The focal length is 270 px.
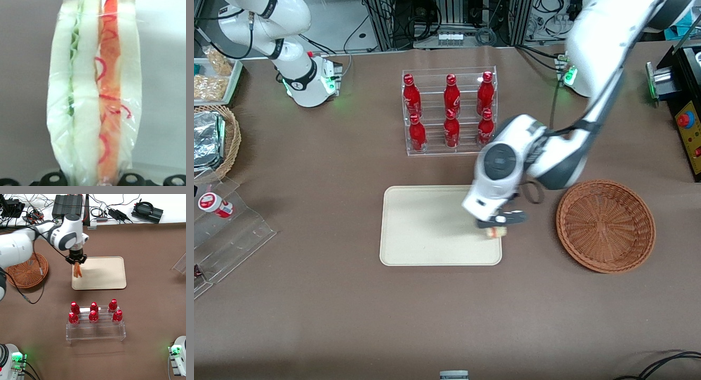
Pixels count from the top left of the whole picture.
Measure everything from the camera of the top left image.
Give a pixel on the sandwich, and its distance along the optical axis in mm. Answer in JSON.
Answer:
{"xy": [96, 123], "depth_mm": 126}

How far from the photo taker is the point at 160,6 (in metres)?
0.25

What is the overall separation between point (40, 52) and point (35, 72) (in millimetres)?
22

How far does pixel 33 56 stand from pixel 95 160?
192mm

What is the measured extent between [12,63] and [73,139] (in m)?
0.19

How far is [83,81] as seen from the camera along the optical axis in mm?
130

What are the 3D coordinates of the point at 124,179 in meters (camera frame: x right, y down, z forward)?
(0.014, 0.037, 0.119)

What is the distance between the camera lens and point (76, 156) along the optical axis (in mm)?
125

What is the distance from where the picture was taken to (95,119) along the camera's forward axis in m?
0.13

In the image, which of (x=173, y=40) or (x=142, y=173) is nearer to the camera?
(x=173, y=40)

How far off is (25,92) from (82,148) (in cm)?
19.6

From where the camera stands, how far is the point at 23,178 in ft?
1.14

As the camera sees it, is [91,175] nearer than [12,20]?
Yes

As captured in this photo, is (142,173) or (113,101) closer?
(113,101)

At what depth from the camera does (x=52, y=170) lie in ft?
0.44

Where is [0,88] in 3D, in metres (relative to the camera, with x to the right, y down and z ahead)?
(-0.101, -0.006, 0.309)

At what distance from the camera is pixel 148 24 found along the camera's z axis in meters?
0.26

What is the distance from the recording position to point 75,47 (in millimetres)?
135
